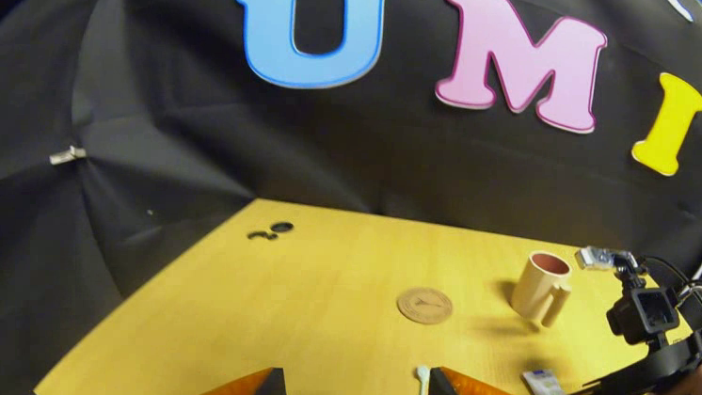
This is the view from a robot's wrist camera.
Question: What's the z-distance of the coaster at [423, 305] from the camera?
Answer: 42.1 centimetres.

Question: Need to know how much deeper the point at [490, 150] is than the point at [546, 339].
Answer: 24.5 centimetres.

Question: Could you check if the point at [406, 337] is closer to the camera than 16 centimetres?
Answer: No.

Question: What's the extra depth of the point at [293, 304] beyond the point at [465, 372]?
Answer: 11.8 centimetres.

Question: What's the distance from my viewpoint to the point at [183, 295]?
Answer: 38.9 centimetres.

